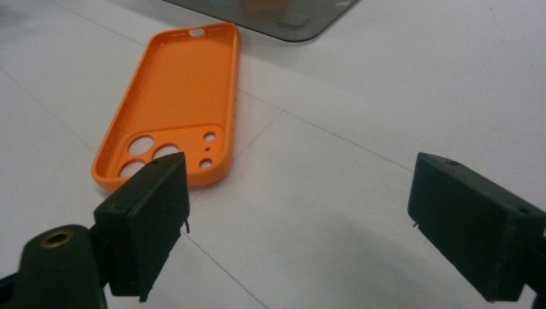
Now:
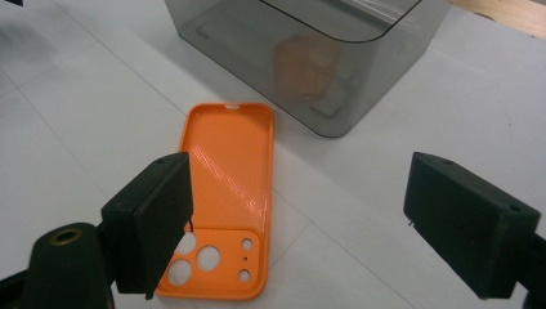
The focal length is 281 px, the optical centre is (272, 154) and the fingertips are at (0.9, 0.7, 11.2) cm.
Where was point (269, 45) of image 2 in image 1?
out of view
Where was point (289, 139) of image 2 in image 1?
[255, 50]
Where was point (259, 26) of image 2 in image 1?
out of view
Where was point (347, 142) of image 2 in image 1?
[318, 44]
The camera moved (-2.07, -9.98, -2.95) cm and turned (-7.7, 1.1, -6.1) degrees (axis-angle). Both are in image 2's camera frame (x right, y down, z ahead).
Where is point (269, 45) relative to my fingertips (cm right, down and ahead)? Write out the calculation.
Same point in image 1: out of view, so can't triangulate
Estimated depth: about 19.7 cm
Right of the camera = (x - centre x) * depth / focal length = (269 - 272) * 19.7 / 281 = -0.2 cm
Down from the camera = (y - centre y) * depth / focal length = (45 - 154) * 19.7 / 281 = -7.6 cm
Offset = (right, down, depth) - fingertips = (-0.2, -7.6, 19.7) - (0.9, 0.7, 11.2) = (-1.1, -8.3, 8.5) cm
Between the fingers? no
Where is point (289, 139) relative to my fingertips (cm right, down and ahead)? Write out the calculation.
Same point in image 1: (255, 50)
Lens distortion: small
Corrected for the turn = (255, 50) rotated by (7.7, -1.1, 6.1) degrees = (262, 3)
Shift in y = 3 - 139 = -136 px
Pixels from centre = 3 - 154 = -151 px
Depth = (focal length * move down - pixels from centre * move ahead) / shift = (281 * (-9.98) - (-151) * (-2.95)) / (-136) = (-2804.38 - 445.45) / (-136) = -3249.83 / (-136) = 23.9 cm
Right of the camera = (x - centre x) * depth / focal length = (289 - 272) * 23.9 / 281 = 1.4 cm
Down from the camera = (y - centre y) * depth / focal length = (139 - 154) * 23.9 / 281 = -1.3 cm
Offset = (right, down, depth) - fingertips = (1.4, -1.3, 23.9) - (0.9, 0.7, 11.2) = (0.5, -2.0, 12.7) cm
Between the fingers? no
